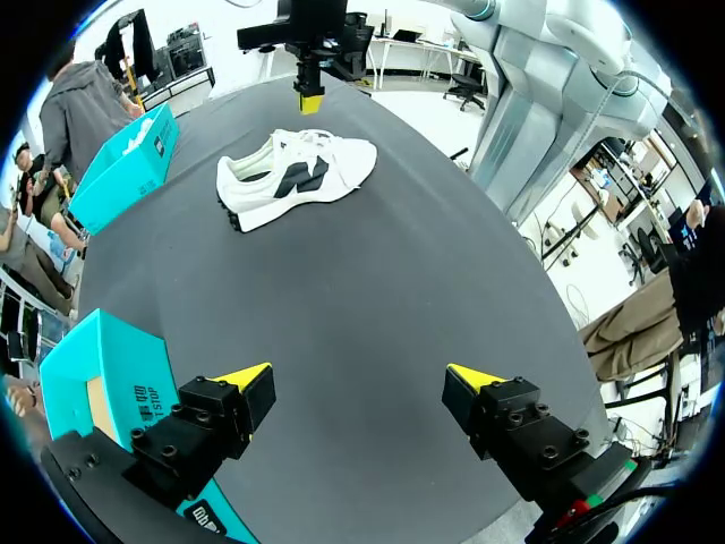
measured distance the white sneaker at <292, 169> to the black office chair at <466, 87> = 141.2 inches
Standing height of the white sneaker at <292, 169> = 4.6 inches
